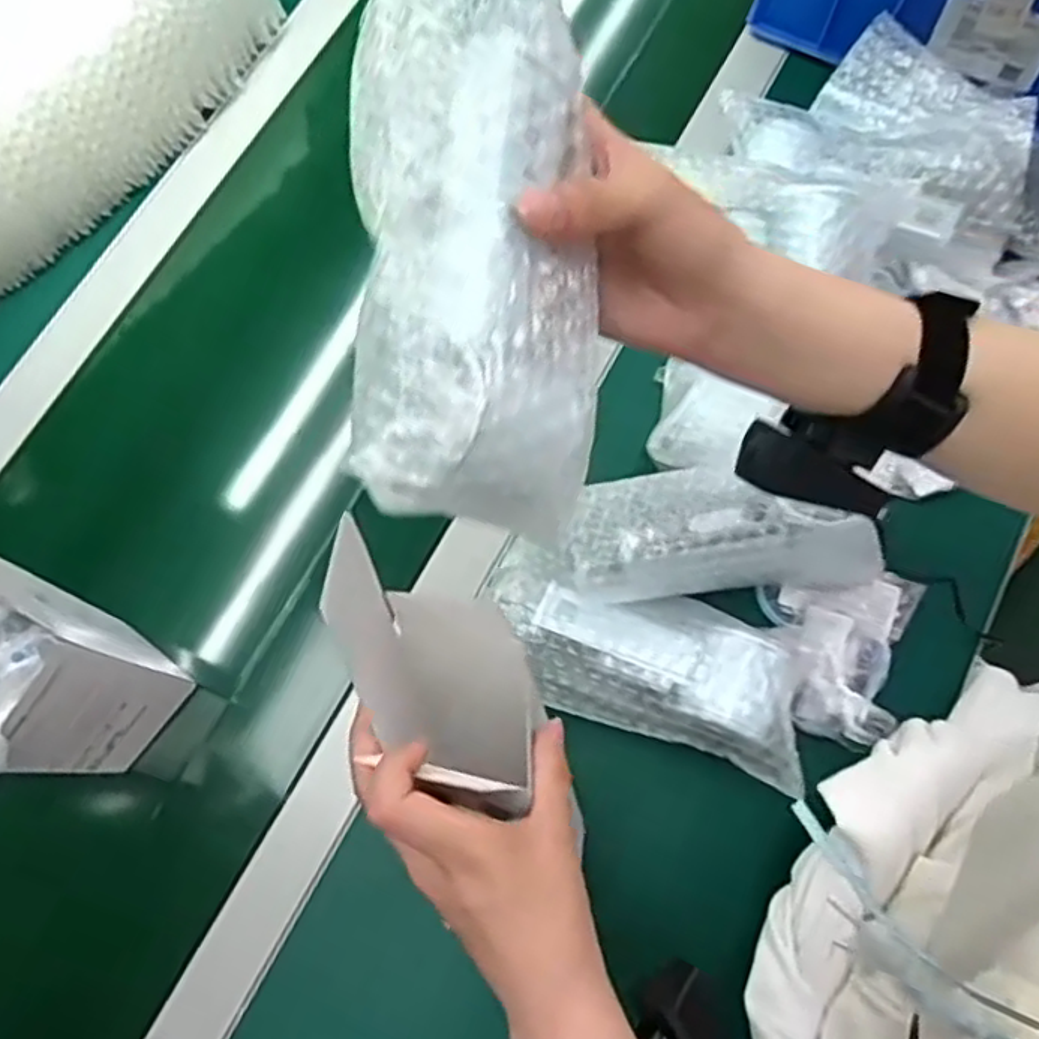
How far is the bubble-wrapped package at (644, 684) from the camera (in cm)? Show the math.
Edge pixels: (486, 588), (791, 702)
Real span ≈ 19.3 cm
Span in pixels = √((791 - 486)² + (702 - 588)²) = 326 px
Focal length ≈ 860 px
Distance from the camera = focal length × real span / span in pixels = 860 × 19.3 / 326 = 50.9 cm
